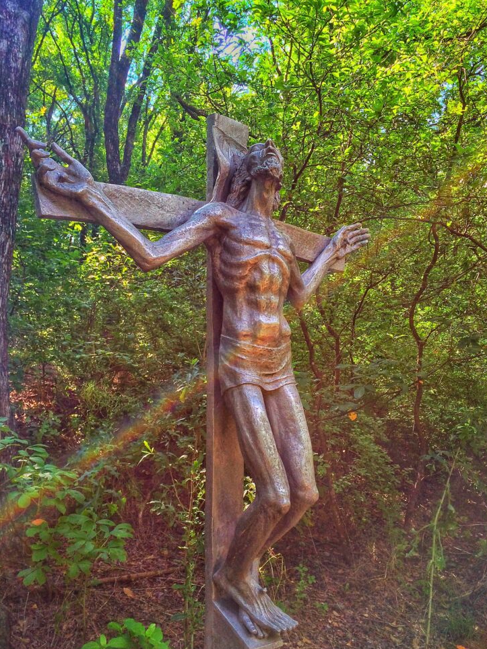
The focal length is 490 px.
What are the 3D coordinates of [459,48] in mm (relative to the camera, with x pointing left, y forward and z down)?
(-1888, 4375, -2420)

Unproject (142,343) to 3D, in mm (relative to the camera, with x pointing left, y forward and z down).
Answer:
(1250, 6015, 240)

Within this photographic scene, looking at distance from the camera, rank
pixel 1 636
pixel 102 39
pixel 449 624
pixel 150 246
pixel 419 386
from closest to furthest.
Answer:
pixel 150 246
pixel 1 636
pixel 449 624
pixel 419 386
pixel 102 39

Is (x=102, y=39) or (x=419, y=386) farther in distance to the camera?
(x=102, y=39)

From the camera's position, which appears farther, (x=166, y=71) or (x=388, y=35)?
(x=166, y=71)

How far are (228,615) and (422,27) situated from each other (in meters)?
4.63

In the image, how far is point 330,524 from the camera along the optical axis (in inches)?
212

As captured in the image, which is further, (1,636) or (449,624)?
(449,624)

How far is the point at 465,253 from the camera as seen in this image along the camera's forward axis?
17.9 ft

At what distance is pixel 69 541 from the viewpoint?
4089 millimetres

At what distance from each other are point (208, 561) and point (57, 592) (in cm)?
199

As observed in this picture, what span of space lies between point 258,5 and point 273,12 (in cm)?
16

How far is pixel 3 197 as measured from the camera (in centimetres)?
452

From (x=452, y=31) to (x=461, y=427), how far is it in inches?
150

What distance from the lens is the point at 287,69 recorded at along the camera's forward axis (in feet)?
14.0

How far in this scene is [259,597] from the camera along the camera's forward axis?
258 centimetres

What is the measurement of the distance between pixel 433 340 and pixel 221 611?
4048 millimetres

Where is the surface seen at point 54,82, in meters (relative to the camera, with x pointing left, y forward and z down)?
(5.55, 14.49, -7.09)

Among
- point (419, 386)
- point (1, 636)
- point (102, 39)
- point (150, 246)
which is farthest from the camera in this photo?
point (102, 39)

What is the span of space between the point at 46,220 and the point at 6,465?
552cm

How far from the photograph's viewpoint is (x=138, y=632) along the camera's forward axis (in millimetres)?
2898

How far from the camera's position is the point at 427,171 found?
186 inches

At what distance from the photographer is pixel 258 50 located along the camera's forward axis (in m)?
4.89
